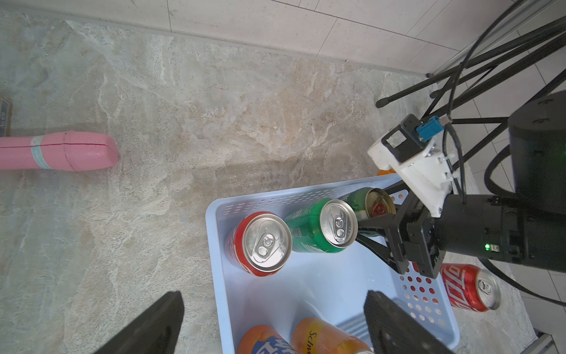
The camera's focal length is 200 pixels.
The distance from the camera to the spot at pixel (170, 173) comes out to 0.288 m.
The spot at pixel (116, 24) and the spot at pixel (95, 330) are 0.413 m apart.
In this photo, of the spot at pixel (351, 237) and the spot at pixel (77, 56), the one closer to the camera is the spot at pixel (351, 237).
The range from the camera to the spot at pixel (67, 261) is 0.228 m.
